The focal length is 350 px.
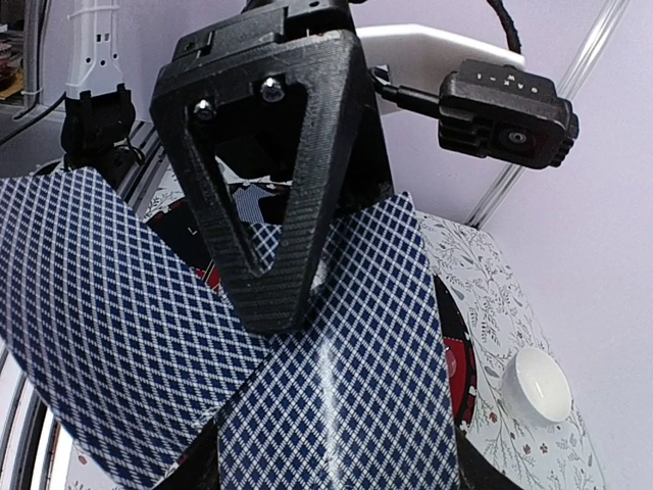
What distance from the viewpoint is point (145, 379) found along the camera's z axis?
0.07 metres

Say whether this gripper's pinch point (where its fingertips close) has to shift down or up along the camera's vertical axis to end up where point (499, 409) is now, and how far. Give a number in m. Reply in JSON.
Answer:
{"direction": "down", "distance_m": 0.174}

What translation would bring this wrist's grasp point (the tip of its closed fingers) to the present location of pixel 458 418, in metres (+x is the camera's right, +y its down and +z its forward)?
(0.158, 0.161, 0.275)

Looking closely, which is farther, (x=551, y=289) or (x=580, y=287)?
(x=551, y=289)

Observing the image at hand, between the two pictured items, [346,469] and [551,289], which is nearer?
[346,469]

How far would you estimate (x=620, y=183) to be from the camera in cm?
45.9

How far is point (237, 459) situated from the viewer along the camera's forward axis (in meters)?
0.06

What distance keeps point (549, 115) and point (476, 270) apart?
582 mm

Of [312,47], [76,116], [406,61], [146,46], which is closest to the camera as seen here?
[312,47]

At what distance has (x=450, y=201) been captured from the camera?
2.544 ft

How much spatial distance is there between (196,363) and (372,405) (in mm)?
42

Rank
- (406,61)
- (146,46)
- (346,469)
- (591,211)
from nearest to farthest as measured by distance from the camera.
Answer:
(346,469) < (406,61) < (146,46) < (591,211)

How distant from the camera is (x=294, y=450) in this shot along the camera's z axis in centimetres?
6.3

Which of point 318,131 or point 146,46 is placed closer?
point 318,131

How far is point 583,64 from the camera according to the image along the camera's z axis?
527 mm

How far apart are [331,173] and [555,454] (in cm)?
54.0

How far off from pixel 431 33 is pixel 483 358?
1.544ft

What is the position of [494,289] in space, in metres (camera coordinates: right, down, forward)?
(0.316, 0.087, 0.607)

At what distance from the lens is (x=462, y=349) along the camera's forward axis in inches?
17.98

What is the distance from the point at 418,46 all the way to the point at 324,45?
5.1 centimetres

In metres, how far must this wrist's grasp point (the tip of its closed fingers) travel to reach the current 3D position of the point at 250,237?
0.06

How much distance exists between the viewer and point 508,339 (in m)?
0.51

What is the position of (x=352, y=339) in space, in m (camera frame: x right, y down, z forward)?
(0.006, 0.022, 0.079)

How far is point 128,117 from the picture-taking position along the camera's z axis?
354 millimetres

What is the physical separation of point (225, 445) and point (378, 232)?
69 mm

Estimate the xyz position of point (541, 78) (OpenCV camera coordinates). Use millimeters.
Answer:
(76, -59, 98)

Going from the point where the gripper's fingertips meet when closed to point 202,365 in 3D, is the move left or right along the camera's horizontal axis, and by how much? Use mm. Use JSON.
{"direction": "left", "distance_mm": 31}
